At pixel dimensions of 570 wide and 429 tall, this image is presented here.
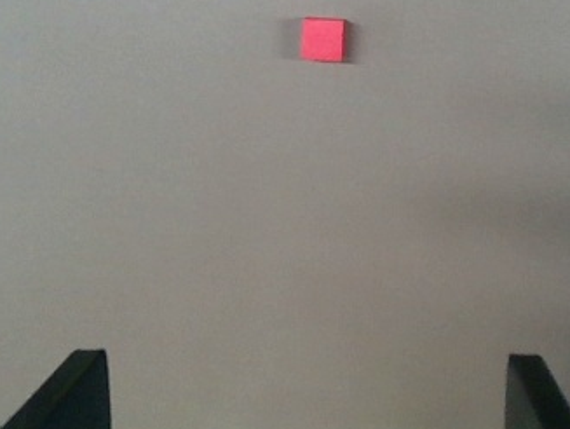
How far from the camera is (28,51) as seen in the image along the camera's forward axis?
2.024 feet

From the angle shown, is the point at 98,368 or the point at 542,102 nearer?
the point at 98,368

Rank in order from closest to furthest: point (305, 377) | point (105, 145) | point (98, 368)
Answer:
point (98, 368)
point (105, 145)
point (305, 377)

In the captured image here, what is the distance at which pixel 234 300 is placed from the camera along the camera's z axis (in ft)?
2.165

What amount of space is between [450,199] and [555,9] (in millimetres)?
187

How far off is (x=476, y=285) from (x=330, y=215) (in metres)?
0.149

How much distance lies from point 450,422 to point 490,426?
39 mm

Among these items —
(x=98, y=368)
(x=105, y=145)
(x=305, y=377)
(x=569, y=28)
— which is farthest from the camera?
(x=305, y=377)

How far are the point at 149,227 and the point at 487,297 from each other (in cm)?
32.1

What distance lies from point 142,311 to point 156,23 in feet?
0.899

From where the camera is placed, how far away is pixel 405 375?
0.656 meters

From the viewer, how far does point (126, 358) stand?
2.285 feet

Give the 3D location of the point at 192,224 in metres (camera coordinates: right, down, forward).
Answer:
(-0.084, 0.008, 0.643)

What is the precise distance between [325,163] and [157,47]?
7.06 inches

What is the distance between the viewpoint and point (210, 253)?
64.9cm

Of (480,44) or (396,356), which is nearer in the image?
(480,44)

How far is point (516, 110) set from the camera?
565 mm

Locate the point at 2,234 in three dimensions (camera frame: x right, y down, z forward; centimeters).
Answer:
(-26.7, 1.7, 67.7)

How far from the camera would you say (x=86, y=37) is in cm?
60.4

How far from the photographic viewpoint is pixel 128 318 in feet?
2.241

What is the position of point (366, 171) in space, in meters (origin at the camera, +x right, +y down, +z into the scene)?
(0.074, -0.039, 0.601)

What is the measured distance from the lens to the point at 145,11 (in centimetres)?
58.9

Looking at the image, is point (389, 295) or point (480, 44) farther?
point (389, 295)
